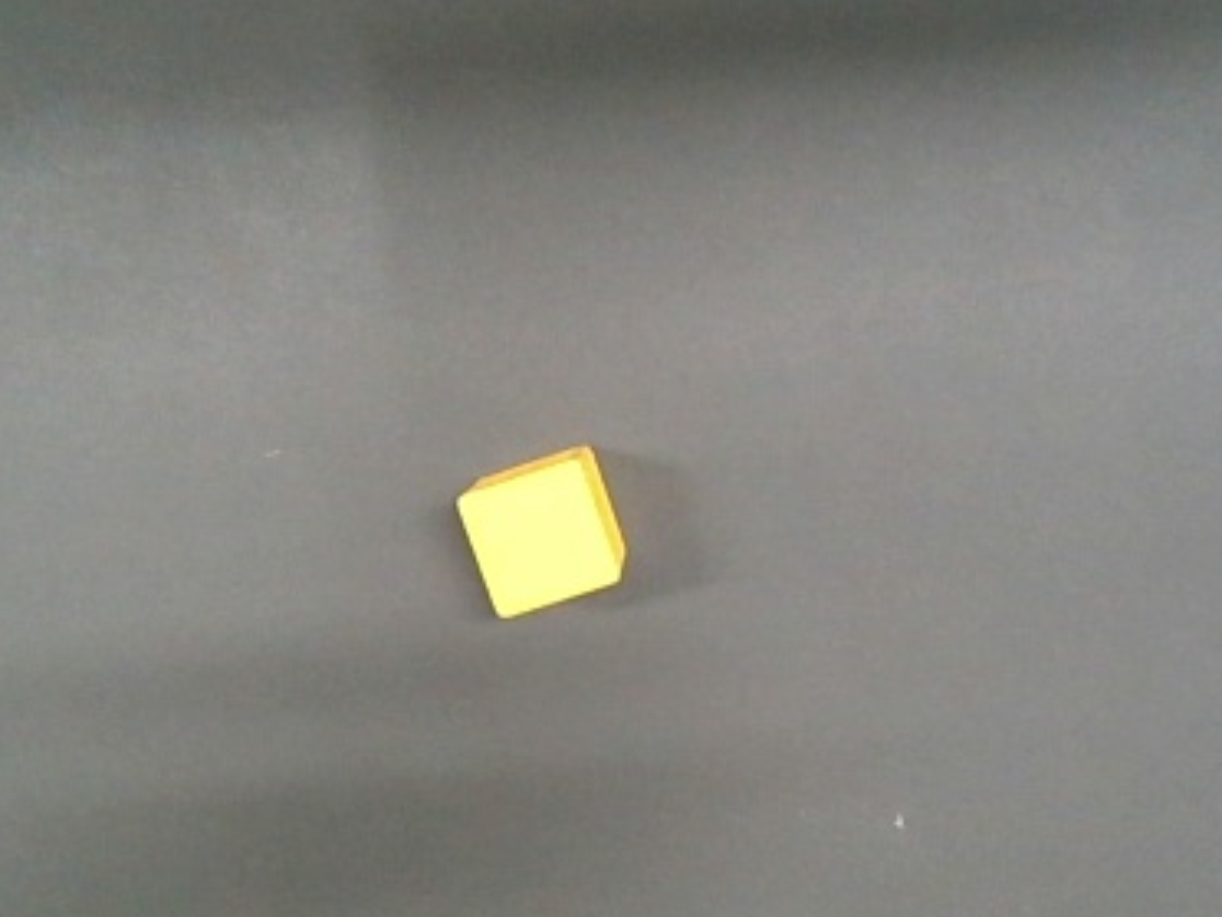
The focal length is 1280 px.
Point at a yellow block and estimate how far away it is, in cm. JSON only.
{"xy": [537, 517], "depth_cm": 48.7}
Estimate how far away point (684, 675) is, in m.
0.544
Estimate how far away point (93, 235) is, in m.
0.527
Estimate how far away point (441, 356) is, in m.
0.527
